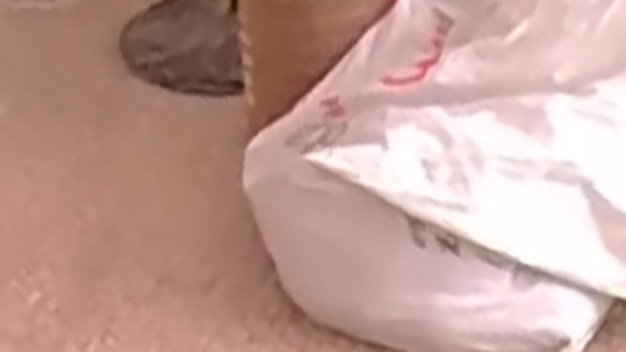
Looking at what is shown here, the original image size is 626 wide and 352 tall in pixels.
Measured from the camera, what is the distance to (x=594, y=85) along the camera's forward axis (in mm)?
1413

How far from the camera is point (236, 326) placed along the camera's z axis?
1.487 meters

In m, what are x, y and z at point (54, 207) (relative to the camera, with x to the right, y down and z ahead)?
(-0.329, 0.040, 1.718)

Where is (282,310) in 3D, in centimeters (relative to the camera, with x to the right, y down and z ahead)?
(-3.4, 14.8, 149.6)

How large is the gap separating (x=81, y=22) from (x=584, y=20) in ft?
3.220

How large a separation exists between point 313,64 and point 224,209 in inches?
8.46

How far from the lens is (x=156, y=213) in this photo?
1.717 metres

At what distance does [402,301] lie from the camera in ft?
4.556

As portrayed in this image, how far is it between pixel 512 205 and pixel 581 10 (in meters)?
0.230

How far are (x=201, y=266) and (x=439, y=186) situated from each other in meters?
0.370

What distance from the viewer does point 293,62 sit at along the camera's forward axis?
1688 mm

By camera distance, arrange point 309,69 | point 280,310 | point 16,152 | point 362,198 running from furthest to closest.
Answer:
point 16,152
point 309,69
point 280,310
point 362,198

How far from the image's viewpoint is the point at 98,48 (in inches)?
82.86

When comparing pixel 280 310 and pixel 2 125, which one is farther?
pixel 2 125

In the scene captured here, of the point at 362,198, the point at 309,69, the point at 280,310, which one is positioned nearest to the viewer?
the point at 362,198

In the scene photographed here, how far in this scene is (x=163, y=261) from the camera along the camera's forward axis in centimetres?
160.7

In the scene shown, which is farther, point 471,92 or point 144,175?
point 144,175

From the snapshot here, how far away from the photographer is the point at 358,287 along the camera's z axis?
140.5 cm

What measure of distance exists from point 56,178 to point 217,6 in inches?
17.70

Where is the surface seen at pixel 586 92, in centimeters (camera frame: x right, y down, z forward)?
(28.0, -8.5, 141.0)

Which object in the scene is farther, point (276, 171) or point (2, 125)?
point (2, 125)

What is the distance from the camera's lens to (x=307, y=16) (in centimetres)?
166.8

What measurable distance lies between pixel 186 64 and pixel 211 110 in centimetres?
10.8
